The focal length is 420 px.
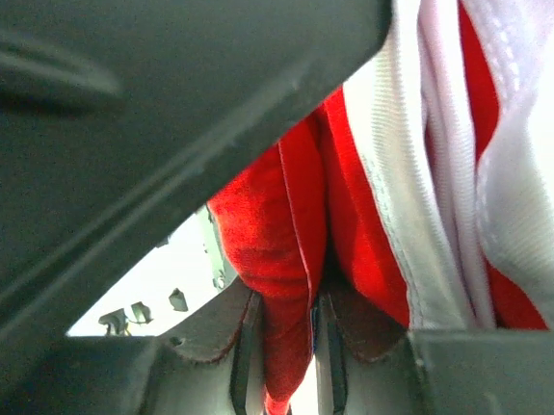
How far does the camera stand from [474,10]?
0.07 meters

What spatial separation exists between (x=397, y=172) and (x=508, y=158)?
0.02 meters

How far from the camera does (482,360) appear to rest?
32 mm

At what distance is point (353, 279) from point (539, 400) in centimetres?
7.7

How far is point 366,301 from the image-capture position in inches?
3.84

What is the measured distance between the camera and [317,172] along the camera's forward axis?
0.10 m

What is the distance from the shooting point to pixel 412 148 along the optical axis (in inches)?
3.02

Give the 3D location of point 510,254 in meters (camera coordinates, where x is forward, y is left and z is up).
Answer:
(0.073, -0.042, -0.009)

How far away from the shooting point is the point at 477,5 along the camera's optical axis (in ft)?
0.22

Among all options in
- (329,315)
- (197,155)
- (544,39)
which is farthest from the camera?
(329,315)

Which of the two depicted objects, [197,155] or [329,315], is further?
[329,315]

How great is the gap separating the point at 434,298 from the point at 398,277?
11 mm

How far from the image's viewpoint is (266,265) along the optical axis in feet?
0.33

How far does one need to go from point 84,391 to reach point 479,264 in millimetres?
72

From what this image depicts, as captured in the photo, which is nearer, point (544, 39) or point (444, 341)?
point (444, 341)

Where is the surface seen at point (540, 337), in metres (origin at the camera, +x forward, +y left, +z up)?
(0.033, -0.022, -0.011)

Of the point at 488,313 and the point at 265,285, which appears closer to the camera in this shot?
the point at 488,313

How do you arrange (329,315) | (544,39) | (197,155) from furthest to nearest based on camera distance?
1. (329,315)
2. (544,39)
3. (197,155)

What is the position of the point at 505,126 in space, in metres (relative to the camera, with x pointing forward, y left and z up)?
(0.070, -0.039, 0.014)

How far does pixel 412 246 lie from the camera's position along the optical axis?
0.08 m

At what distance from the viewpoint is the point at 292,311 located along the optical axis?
0.350 ft

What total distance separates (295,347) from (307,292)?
1.7 centimetres

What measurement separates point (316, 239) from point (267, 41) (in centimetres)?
7.1
